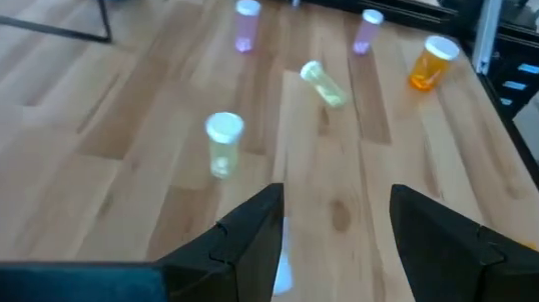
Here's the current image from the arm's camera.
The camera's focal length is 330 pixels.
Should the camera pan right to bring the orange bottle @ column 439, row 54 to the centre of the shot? Yes.
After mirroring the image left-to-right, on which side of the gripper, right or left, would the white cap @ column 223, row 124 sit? Right.
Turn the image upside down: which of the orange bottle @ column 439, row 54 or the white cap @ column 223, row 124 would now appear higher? The white cap.
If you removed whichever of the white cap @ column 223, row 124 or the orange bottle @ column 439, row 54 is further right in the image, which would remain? The white cap.
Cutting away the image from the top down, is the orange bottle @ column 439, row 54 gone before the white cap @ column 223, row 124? Yes.
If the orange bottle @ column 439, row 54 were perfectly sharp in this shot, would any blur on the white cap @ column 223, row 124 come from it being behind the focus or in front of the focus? In front of the focus.
